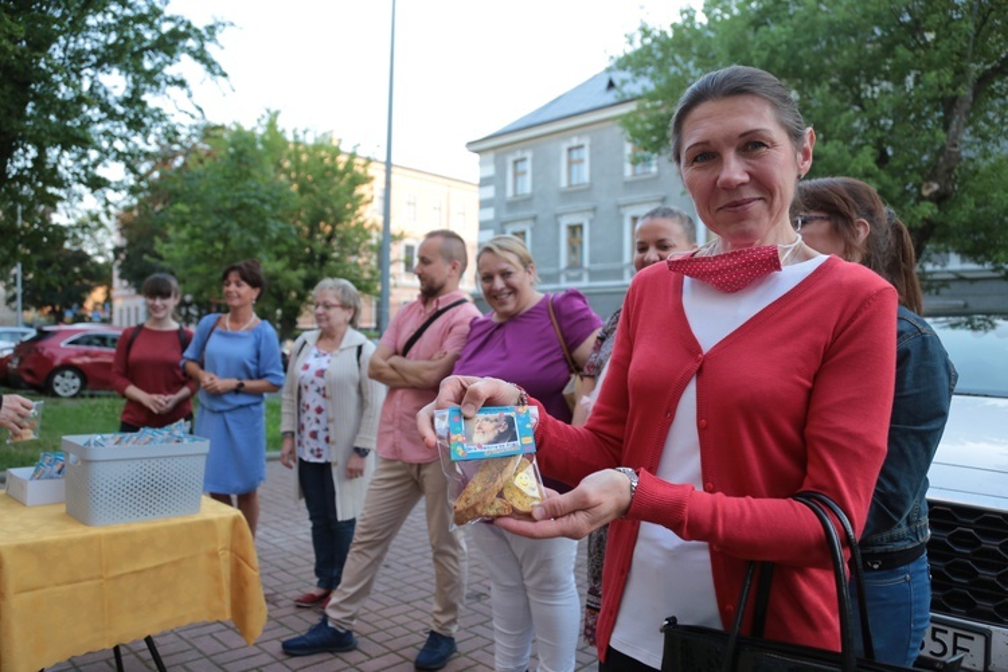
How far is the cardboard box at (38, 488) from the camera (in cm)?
305.9
